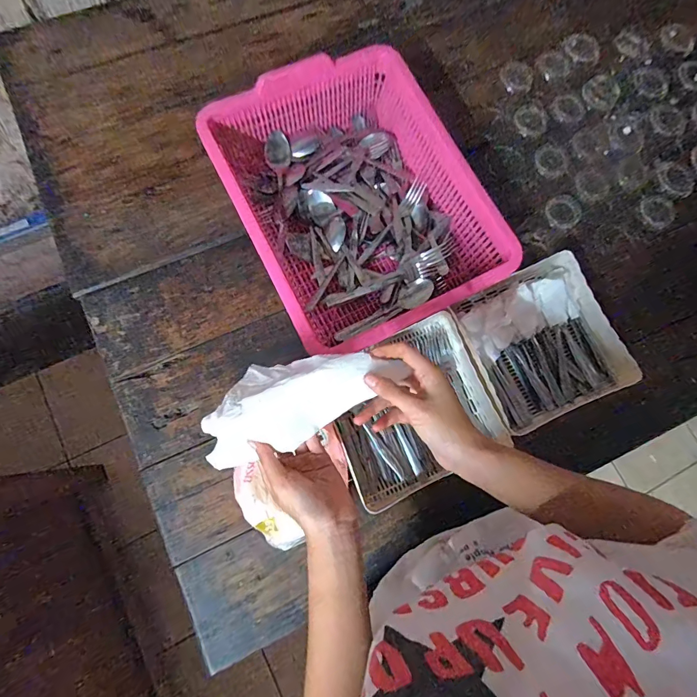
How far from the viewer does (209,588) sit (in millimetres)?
534

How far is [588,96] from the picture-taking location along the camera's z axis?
650 millimetres

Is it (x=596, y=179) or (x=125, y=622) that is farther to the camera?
(x=125, y=622)

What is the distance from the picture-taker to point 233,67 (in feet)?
2.430

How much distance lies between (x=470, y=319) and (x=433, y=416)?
281 mm

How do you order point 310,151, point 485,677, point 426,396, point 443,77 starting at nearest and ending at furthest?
point 485,677 → point 426,396 → point 310,151 → point 443,77

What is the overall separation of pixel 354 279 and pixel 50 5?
0.811 m

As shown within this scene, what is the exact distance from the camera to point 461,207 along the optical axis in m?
0.594

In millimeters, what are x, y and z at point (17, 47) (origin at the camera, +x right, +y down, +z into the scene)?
(-591, -537, 723)

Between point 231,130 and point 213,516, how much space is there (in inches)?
21.16

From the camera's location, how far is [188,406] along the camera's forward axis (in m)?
0.594

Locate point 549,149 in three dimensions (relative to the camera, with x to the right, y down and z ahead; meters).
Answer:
(0.305, -0.301, 0.614)

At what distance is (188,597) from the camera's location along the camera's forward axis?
52.8 centimetres

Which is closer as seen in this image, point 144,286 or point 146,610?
point 144,286

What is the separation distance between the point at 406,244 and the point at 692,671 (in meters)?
0.530

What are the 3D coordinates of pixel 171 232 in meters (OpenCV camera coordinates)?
(-0.282, -0.185, 0.645)

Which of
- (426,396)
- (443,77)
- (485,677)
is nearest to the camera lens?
(485,677)

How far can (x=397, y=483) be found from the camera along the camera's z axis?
566 mm

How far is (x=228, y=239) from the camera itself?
2.093 feet

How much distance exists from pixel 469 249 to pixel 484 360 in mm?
171

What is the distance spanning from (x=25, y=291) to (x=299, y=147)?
4.273 feet

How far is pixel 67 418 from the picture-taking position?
1.349m

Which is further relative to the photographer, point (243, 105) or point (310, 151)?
point (310, 151)
